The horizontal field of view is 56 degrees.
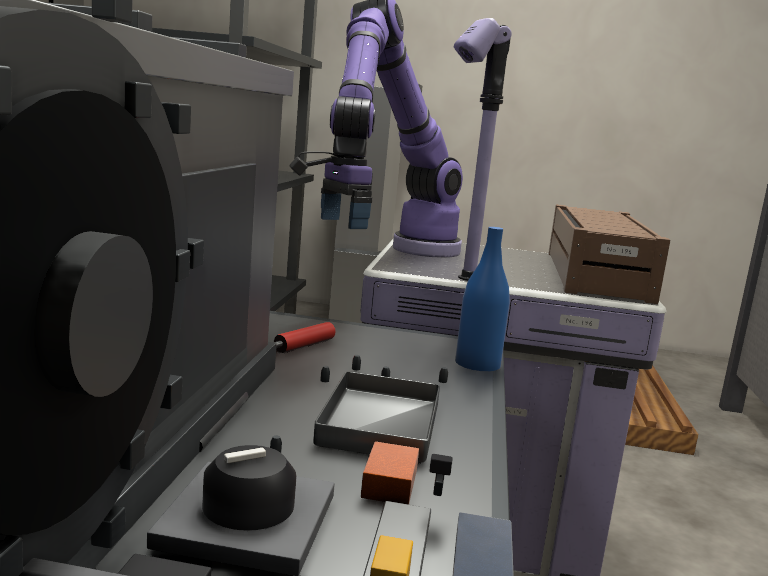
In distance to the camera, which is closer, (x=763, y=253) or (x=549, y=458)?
(x=549, y=458)

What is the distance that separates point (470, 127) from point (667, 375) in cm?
192.3

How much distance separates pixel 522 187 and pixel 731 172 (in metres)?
1.258

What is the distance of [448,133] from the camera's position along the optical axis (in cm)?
459.6

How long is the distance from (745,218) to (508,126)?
1.567m

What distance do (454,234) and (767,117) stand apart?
326.6 cm

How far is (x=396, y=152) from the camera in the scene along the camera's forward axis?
4322 millimetres

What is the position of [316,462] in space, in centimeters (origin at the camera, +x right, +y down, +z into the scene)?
(-9.0, 23.2, 95.4)

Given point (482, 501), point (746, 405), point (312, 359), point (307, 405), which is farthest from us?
point (746, 405)

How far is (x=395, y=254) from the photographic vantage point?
1906mm

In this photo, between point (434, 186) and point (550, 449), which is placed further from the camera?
point (434, 186)

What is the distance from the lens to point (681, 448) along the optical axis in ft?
10.266

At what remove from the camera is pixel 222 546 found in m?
0.715

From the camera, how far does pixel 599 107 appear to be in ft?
14.522

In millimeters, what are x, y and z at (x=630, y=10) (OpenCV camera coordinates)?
(1470, -1655, 4282)

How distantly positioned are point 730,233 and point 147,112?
454.1 cm

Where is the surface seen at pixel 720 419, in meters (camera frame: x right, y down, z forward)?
(1.675, 0.654, 3.574)

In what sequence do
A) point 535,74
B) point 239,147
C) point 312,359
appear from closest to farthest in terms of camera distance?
point 239,147 → point 312,359 → point 535,74

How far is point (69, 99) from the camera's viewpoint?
1.586 feet

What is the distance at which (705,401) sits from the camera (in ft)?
12.485

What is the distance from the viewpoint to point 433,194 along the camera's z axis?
1904 millimetres

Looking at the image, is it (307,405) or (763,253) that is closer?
(307,405)

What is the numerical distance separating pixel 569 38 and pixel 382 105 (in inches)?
52.88
